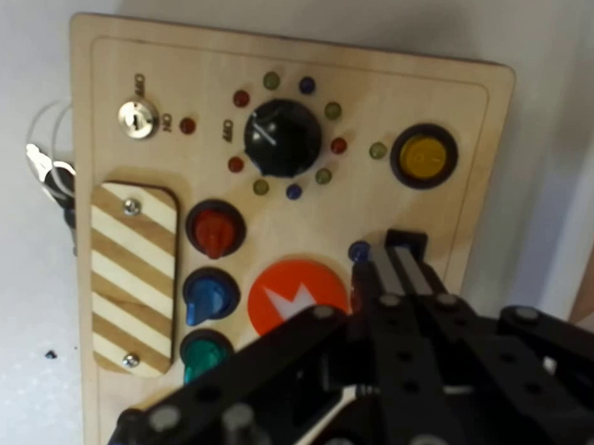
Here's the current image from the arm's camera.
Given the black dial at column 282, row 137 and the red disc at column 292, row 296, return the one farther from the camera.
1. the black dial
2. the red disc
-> 2
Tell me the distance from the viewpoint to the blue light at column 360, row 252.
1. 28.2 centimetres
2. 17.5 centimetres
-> 2
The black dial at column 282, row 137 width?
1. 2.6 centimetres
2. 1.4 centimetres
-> 1
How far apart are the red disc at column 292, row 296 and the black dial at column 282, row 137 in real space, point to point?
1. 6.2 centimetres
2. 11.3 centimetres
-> 1
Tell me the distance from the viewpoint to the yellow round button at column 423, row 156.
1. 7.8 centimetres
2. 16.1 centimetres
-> 2
